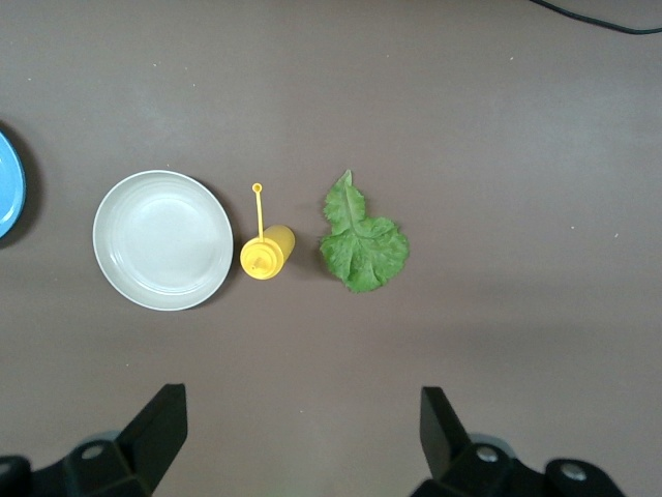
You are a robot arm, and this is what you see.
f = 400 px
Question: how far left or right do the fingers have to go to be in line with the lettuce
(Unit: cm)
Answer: right by 5.8 centimetres

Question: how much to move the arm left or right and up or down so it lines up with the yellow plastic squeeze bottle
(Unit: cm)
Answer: left by 5.9 centimetres / up by 2.5 centimetres

